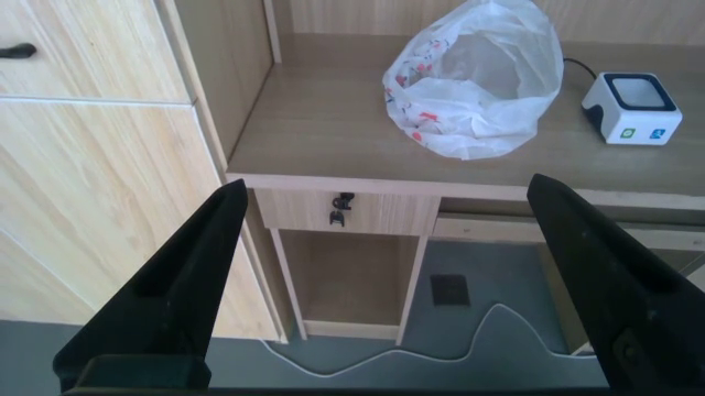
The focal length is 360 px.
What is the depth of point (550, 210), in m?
0.116
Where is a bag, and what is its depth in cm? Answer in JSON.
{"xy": [480, 117], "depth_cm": 49.5}
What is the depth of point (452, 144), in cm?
51.2
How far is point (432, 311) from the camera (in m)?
1.070
